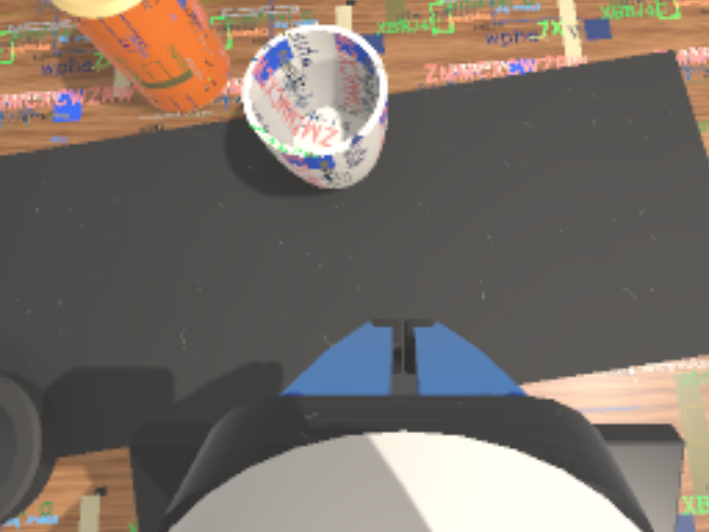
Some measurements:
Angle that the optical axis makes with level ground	78 degrees
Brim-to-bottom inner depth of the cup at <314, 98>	79 mm
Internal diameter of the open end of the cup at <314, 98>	71 mm
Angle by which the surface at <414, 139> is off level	0 degrees
